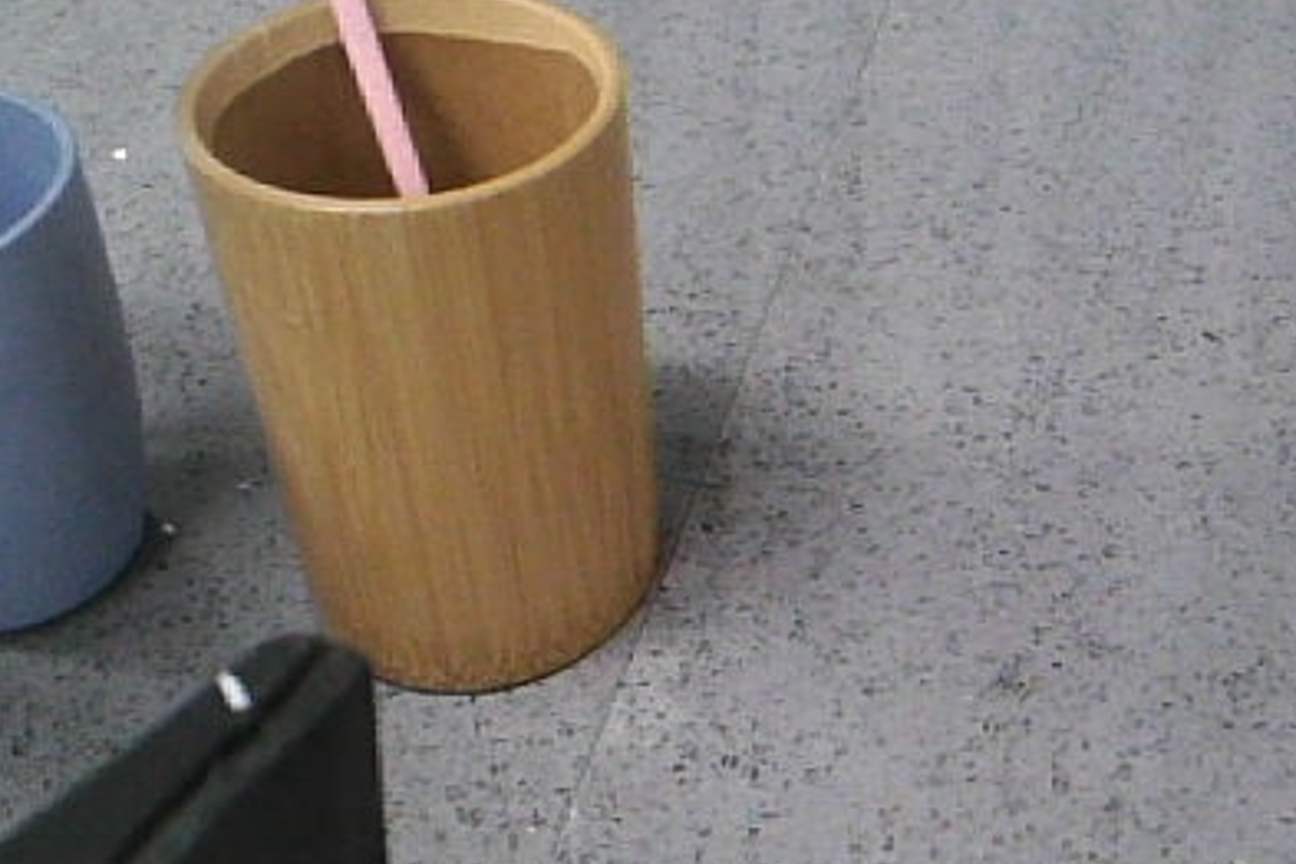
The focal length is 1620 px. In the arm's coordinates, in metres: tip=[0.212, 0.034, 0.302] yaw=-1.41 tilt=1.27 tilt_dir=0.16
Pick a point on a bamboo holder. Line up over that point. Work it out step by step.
Bamboo holder: pixel (440, 347)
Going straight down, the gripper lands: below the image
Error right in the image ~ -0.078 m
Error up in the image ~ 0.156 m
Image right, in the arm's axes = (cos(yaw), sin(yaw)) = (cos(-1.41), sin(-1.41)) = (0.160, -0.987)
Image up, in the arm's axes = (-sin(yaw), cos(yaw)) = (0.987, 0.160)
Move = error right * image right + error up * image up = -0.078 * (0.160, -0.987) + 0.156 * (0.987, 0.160) = (0.141, 0.102) m
Target = tip + move = (0.212, 0.034) + (0.141, 0.102) = (0.353, 0.136) m
Distance to move = sqrt(0.141**2 + 0.102**2) = 0.174 m
Lined up already (within 0.02 m)? 0.174 >= 0.02, so no
